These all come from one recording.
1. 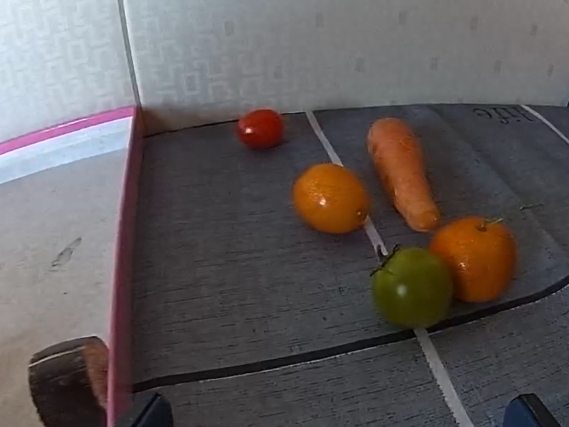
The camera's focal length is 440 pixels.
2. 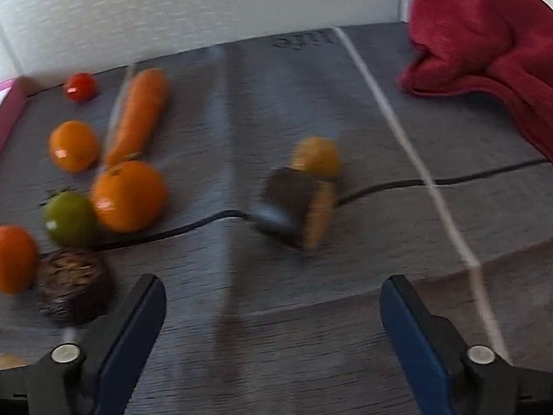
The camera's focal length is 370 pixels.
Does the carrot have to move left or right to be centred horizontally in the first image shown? left
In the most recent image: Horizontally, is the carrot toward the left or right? left
